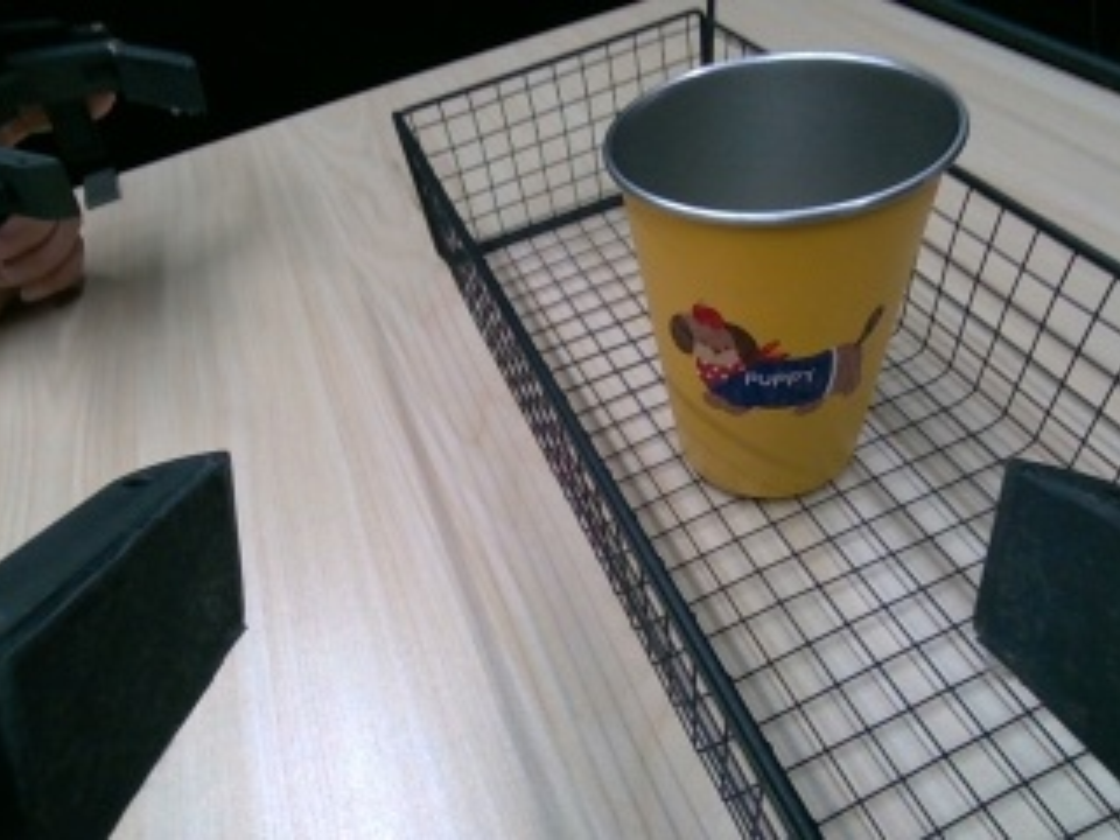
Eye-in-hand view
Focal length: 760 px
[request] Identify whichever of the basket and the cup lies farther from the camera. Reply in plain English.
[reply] Depth comparison of the basket and the cup: the farther is the cup.
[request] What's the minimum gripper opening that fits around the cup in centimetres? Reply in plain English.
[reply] To grasp the cup, the gripper must open about 7.2 centimetres.
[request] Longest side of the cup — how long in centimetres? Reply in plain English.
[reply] Based on the photo, the length of the cup is estimated at 11.6 centimetres.
